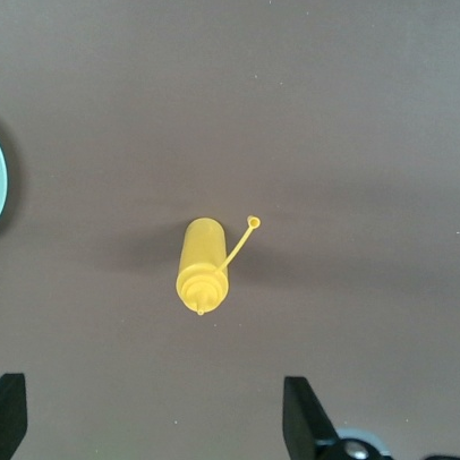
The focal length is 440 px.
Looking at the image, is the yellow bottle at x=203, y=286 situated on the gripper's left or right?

Right.

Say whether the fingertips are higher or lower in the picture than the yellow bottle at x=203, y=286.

Lower.

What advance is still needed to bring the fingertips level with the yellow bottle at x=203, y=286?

21.7 centimeters.

